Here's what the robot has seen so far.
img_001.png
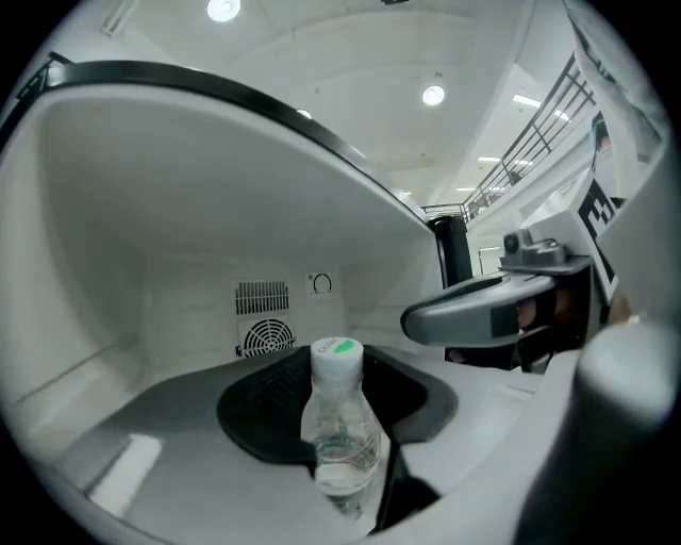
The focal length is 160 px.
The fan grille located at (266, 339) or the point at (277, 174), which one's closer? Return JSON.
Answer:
{"result": "point at (277, 174)"}
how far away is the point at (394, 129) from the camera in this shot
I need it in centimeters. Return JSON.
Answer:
{"result_cm": 394.7}
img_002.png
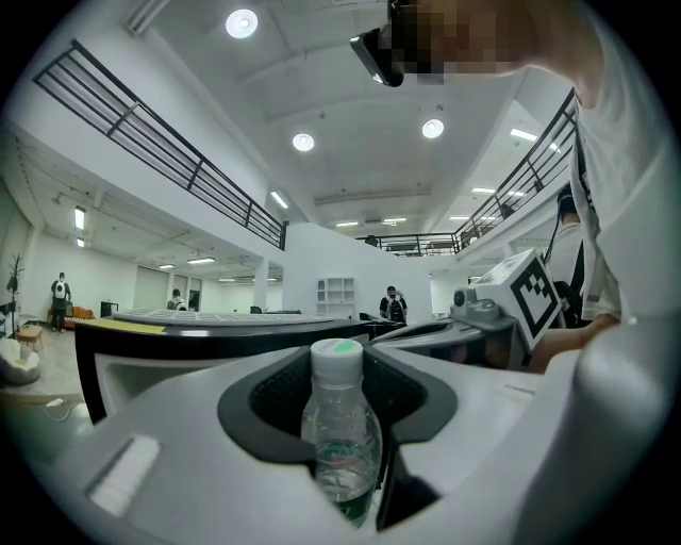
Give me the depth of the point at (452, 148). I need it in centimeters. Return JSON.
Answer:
{"result_cm": 363.1}
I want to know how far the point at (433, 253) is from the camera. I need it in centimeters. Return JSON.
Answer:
{"result_cm": 558.4}
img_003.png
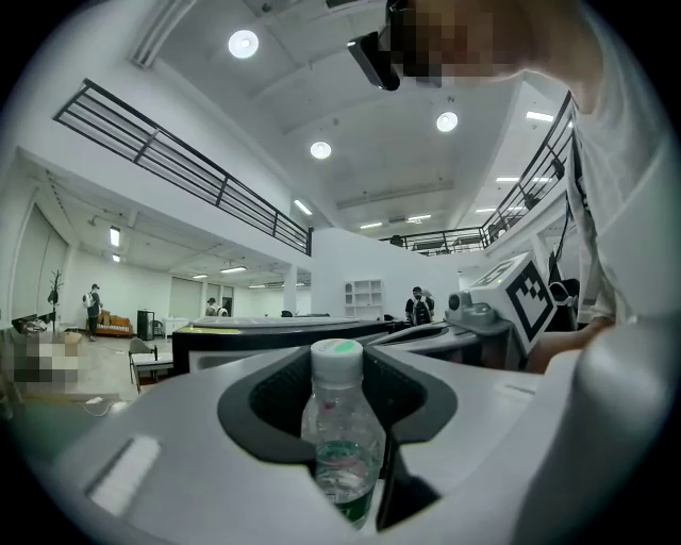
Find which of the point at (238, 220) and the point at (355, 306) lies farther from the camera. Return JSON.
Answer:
{"result": "point at (355, 306)"}
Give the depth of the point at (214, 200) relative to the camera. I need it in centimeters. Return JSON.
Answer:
{"result_cm": 233.4}
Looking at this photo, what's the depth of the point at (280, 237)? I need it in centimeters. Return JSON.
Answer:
{"result_cm": 410.6}
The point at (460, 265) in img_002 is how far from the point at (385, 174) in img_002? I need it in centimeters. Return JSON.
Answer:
{"result_cm": 424.1}
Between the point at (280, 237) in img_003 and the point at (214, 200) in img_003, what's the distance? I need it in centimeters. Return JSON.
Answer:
{"result_cm": 194.1}
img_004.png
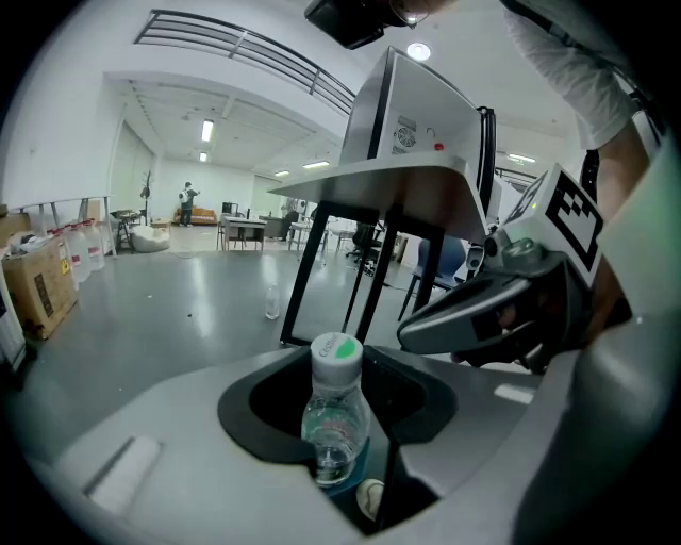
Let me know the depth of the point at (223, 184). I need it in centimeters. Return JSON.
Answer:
{"result_cm": 514.9}
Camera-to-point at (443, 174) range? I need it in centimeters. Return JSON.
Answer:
{"result_cm": 12.4}
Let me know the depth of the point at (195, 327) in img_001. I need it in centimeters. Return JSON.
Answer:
{"result_cm": 16.6}
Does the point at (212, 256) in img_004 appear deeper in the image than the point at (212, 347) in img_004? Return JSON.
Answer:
{"result": true}
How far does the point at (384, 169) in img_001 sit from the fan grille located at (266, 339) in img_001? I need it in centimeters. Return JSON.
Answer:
{"result_cm": 738.5}
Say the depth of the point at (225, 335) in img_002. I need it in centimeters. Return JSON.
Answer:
{"result_cm": 14.0}
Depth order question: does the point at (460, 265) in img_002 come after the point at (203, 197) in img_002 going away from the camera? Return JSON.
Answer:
{"result": true}
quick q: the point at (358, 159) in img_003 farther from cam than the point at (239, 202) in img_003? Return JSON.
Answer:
{"result": true}
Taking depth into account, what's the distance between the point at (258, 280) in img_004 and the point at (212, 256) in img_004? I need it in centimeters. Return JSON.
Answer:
{"result_cm": 103.2}
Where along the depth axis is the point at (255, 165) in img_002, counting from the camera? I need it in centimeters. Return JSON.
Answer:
{"result_cm": 373.0}
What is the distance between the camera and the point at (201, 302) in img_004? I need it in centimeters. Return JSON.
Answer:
{"result_cm": 93.7}
